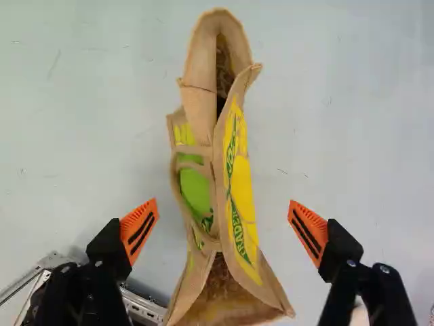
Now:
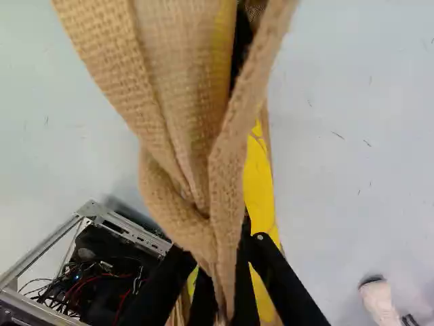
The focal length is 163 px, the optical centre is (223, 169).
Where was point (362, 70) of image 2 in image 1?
[287, 125]
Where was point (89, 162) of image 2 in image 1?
[57, 211]
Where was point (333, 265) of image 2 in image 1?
[310, 297]
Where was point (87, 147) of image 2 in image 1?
[57, 195]
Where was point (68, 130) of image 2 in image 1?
[41, 179]
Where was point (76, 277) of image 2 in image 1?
out of view
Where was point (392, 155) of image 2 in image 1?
[326, 183]
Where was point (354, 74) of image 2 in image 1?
[282, 127]
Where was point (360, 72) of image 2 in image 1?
[286, 126]
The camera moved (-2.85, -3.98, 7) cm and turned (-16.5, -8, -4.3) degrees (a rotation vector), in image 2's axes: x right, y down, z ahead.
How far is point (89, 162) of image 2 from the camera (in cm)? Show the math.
Same point in image 1: (57, 211)
Lens distortion: too large to triangulate
Depth ≈ 49.6 cm
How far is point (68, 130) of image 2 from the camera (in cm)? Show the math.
Same point in image 1: (41, 179)
Lens distortion: too large to triangulate
Depth ≈ 45.5 cm
